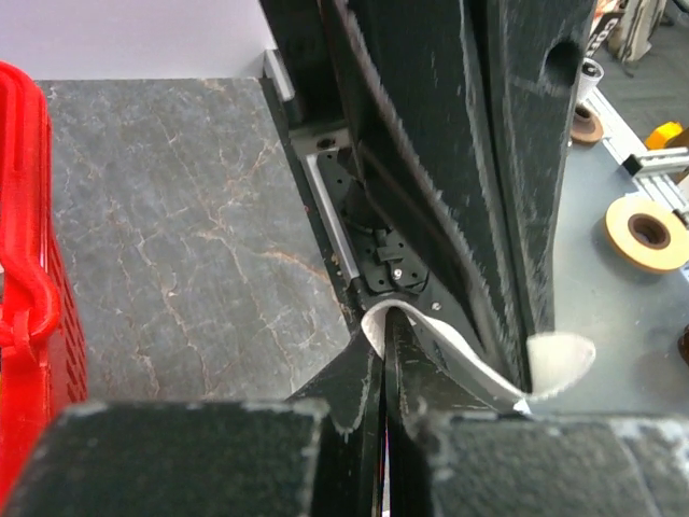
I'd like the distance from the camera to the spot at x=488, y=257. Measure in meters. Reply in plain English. 0.097 metres, roughly.
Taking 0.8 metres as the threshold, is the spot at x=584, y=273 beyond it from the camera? Nope.
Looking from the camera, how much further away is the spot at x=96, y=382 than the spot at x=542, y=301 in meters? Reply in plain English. The spot at x=96, y=382 is farther by 0.295 metres.
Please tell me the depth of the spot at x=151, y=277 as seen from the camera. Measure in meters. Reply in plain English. Somewhere near 0.455 metres.
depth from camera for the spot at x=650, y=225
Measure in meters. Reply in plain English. Estimated at 0.603 metres.
